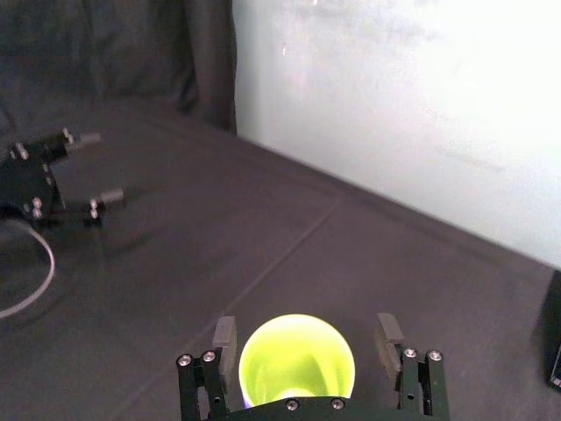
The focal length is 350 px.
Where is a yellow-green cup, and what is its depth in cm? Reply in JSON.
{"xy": [296, 355], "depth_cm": 23.9}
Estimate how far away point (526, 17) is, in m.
0.490
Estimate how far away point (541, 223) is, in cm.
61.3
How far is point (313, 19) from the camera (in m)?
0.713
